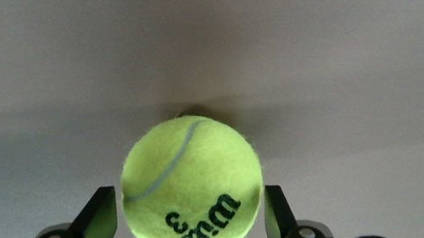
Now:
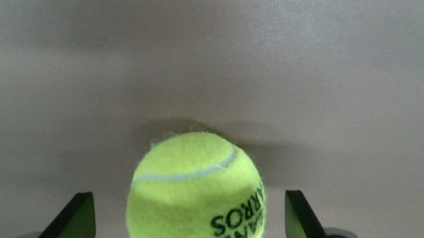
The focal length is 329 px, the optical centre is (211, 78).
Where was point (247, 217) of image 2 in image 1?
moved
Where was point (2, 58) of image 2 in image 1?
out of view
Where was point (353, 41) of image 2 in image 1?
out of view
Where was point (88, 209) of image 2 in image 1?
on the gripper
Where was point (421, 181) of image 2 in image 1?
out of view
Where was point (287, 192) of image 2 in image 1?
on the gripper
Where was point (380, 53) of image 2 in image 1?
out of view
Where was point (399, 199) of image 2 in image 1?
out of view
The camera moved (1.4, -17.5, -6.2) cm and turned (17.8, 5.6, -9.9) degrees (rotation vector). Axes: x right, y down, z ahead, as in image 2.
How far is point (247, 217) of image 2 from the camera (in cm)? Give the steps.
In image 1: it moved, so can't triangulate
Depth by eye: about 13.9 cm
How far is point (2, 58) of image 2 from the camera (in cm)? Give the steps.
In image 1: out of view, so can't triangulate
Depth by eye: about 17.4 cm
